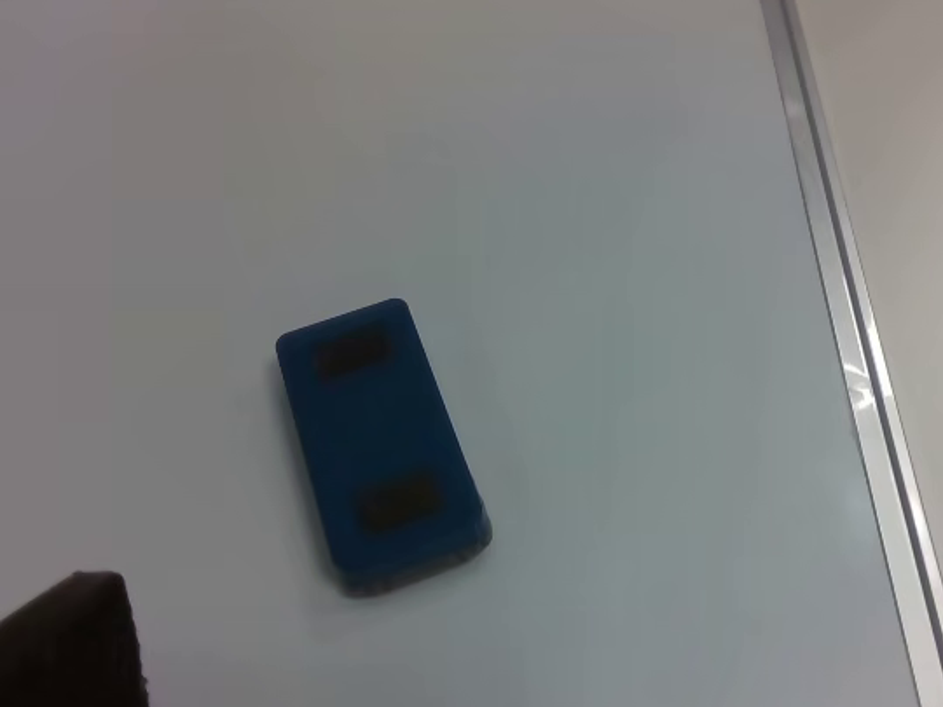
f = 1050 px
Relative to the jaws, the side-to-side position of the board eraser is 69 mm to the left.
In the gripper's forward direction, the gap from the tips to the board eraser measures 256 mm.
